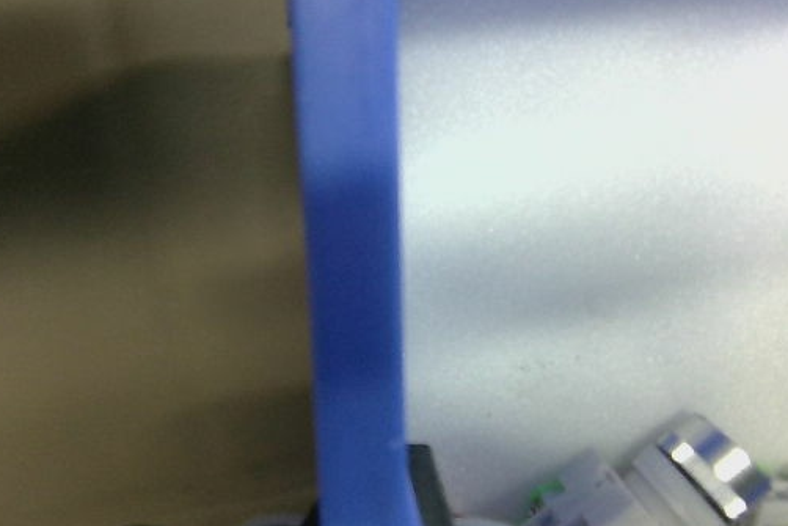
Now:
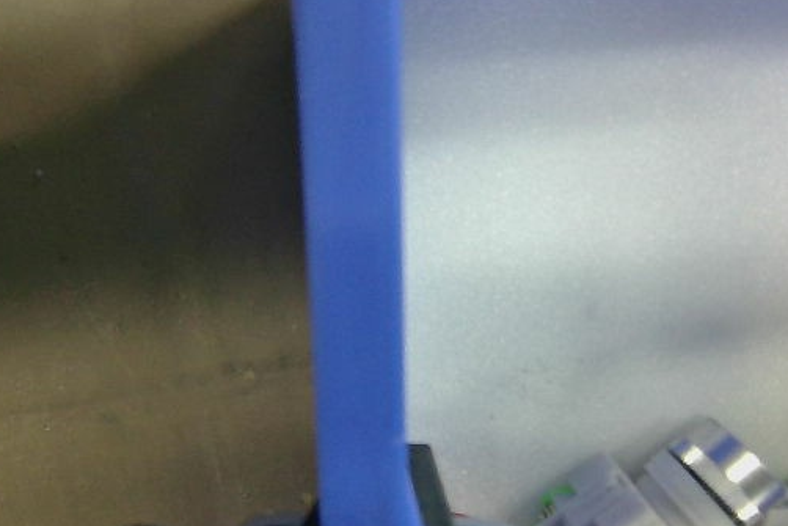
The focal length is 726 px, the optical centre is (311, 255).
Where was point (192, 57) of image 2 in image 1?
hidden
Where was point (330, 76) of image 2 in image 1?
moved
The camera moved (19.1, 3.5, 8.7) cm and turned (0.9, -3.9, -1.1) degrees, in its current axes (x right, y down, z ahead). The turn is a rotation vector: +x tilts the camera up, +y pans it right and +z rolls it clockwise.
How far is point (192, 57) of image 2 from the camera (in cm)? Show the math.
In image 1: hidden, so can't triangulate
Depth by eye ≈ 21.6 cm
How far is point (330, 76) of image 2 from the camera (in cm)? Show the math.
In image 1: it moved, so can't triangulate
Depth by eye ≈ 7.9 cm
